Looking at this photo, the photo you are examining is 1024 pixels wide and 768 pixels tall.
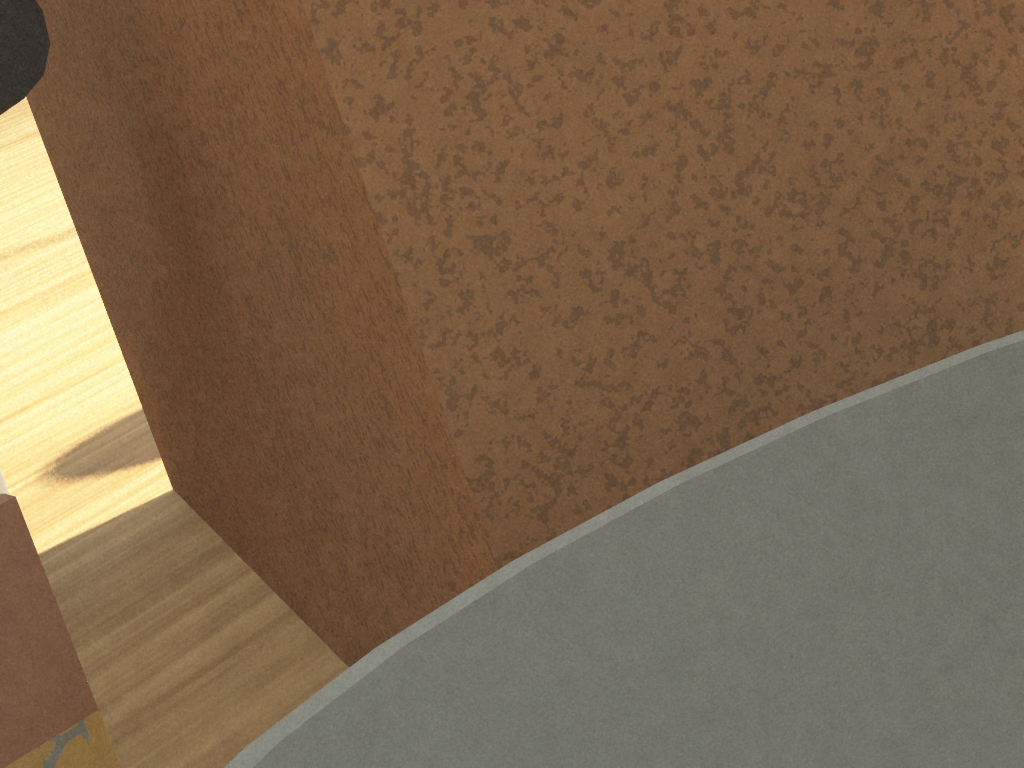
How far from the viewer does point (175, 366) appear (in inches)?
19.28

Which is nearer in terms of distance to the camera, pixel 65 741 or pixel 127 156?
pixel 65 741

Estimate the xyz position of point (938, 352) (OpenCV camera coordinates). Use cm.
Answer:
(4.8, -0.4, 29.7)

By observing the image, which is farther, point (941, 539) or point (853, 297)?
point (853, 297)

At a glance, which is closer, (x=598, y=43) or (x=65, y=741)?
(x=598, y=43)

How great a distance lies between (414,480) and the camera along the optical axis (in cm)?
31.1

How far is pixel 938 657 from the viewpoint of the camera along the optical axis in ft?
0.753

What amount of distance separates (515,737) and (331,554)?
0.607 feet

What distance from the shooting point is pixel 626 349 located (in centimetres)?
28.6

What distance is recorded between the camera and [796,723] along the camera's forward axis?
0.225 metres

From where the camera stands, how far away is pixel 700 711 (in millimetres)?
221

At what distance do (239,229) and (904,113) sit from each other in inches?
4.22

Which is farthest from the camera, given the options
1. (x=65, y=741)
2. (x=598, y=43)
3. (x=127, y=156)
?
(x=127, y=156)

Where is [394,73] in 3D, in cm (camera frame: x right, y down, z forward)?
(-1.2, -3.2, 27.4)

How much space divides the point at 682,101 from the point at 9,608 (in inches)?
3.86

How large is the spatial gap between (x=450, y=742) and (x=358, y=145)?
0.280ft

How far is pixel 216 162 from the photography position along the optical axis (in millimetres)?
358

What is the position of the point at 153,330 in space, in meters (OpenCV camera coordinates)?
(-0.068, -0.010, 0.501)

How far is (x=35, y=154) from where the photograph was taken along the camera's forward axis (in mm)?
1417

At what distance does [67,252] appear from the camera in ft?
3.291

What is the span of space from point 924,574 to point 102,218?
30.7cm

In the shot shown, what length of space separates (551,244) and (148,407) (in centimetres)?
29.4

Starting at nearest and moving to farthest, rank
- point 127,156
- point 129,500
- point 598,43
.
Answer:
point 598,43, point 127,156, point 129,500
